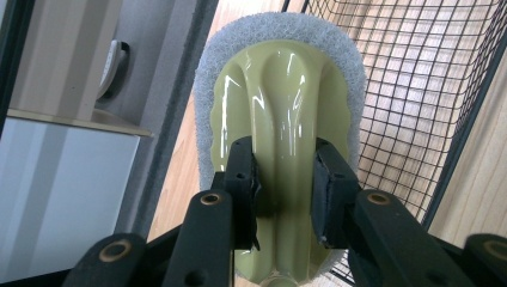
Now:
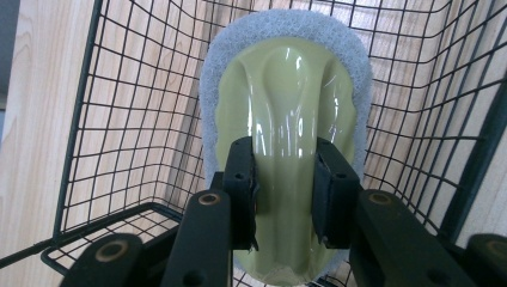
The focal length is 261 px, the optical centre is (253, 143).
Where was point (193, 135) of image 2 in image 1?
hidden
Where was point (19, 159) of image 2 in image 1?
[181, 167]
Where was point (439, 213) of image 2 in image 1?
[466, 219]
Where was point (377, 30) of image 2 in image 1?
[423, 102]
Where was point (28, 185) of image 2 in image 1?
[184, 184]
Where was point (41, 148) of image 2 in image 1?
[196, 161]
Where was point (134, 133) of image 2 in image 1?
hidden
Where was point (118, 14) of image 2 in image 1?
hidden
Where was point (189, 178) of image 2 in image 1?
hidden
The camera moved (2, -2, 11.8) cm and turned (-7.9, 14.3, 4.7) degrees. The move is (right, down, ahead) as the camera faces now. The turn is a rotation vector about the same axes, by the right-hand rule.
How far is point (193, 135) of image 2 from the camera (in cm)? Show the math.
Same point in image 1: hidden, so can't triangulate
Depth ≈ 18.6 cm
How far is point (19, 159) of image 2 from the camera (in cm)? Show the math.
Same point in image 1: (181, 167)
Lens distortion: small
Without the rotation = (181, 167) rotated by (7.9, -14.3, -4.7) degrees = (106, 141)
Disparity in x = 106 − 19 = 87 px
Pixels from centre = 106 − 253 = -147 px
Depth = (focal length × move right − pixels from centre × move ahead) / disparity = (261 × 2 − (-147) × 11.8) / 87 = (522 − (-1734.6)) / 87 = 2256.6 / 87 = 25.9 cm
